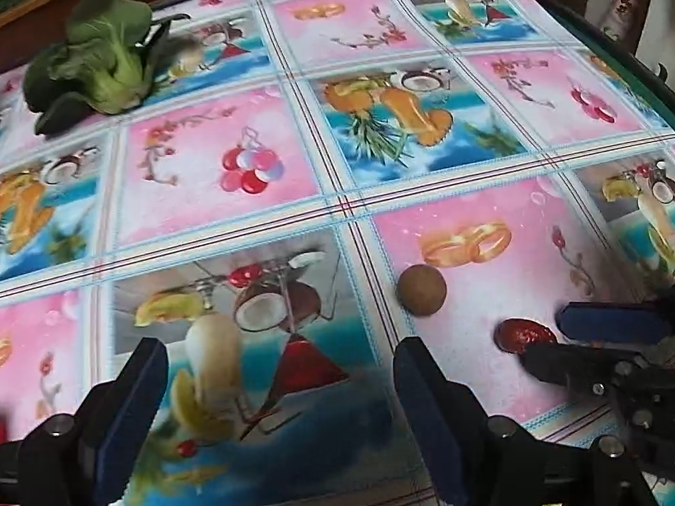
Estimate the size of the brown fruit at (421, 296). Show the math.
Physical size ≈ 2.3 cm
Endpoints: (421, 263), (421, 317)
Apparent size = 317 − 263 = 54 px
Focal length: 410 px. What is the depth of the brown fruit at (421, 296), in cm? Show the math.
Distance from the camera = focal length × physical size ÷ apparent size = 410 × 2.3 ÷ 54 = 17.5 cm
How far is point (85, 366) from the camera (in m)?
0.18
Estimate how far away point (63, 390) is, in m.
0.17
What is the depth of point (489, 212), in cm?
19.7
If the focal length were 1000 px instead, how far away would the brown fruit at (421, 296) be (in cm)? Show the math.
Distance from the camera = focal length × physical size ÷ apparent size = 1000 × 2.3 ÷ 54 = 42.6 cm
